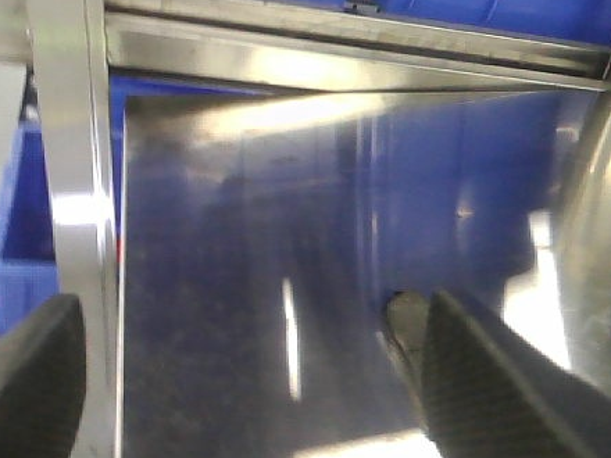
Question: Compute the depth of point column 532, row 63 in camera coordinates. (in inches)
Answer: about 31.0 inches

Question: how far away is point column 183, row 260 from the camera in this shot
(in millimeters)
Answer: about 473 millimeters

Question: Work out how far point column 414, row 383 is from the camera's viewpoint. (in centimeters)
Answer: about 41.3 centimeters

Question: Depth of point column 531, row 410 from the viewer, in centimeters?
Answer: about 8.7 centimeters

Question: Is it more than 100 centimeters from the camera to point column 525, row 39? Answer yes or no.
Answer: no

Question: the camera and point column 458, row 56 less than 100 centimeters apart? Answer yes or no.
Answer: yes

